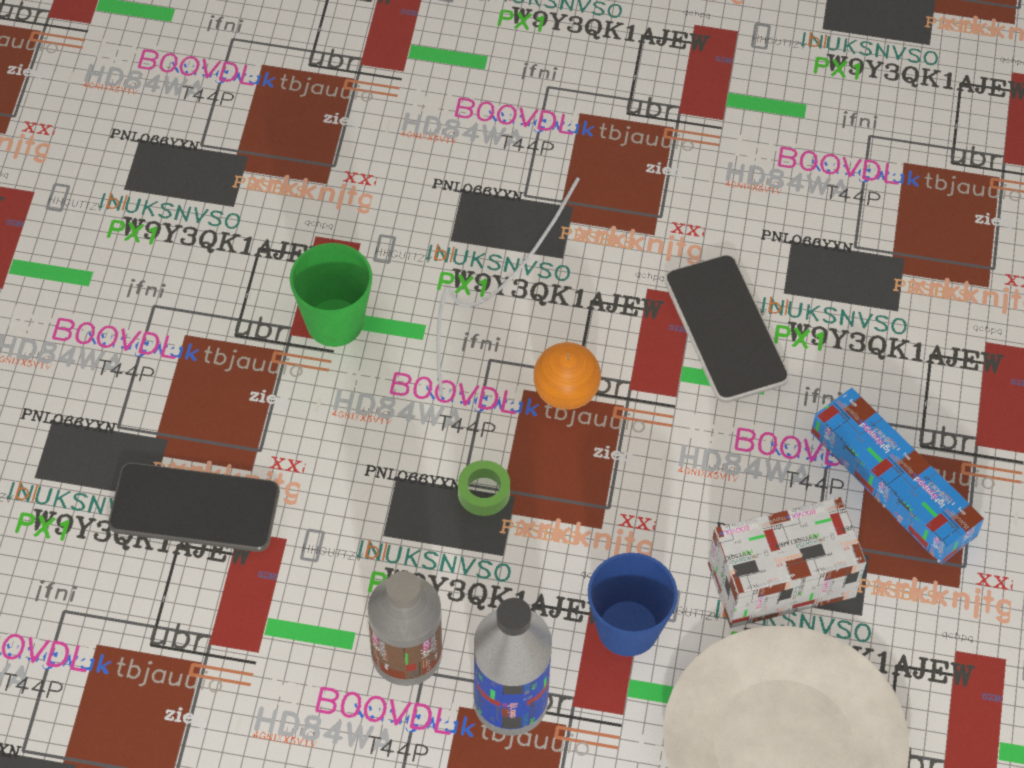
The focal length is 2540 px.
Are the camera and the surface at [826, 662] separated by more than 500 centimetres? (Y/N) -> N.
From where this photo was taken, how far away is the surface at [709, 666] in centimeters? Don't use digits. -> Two hundred thirty-two centimetres.
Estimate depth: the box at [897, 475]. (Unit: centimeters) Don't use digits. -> Two hundred forty centimetres.
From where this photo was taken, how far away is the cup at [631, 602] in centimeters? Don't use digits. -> Two hundred thirty-seven centimetres.
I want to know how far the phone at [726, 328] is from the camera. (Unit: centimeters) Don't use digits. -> Two hundred fifty-one centimetres.
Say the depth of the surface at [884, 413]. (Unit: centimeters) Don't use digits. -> Two hundred forty-eight centimetres.
